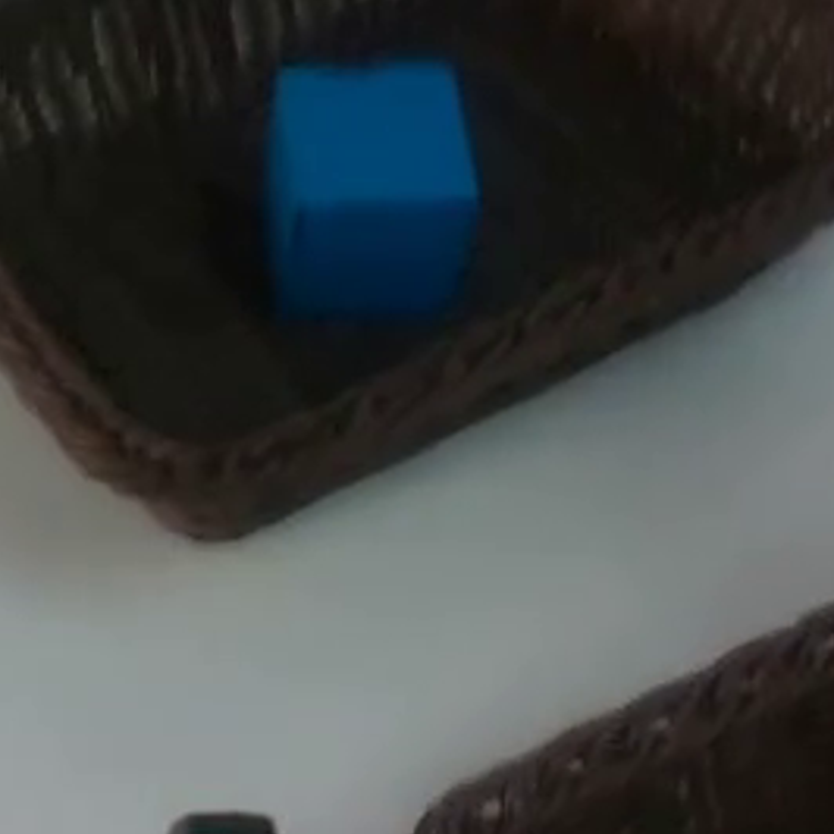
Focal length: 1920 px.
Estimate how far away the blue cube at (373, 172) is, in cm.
54.5
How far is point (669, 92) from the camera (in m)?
0.618
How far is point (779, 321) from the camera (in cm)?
58.3
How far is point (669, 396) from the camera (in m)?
0.564
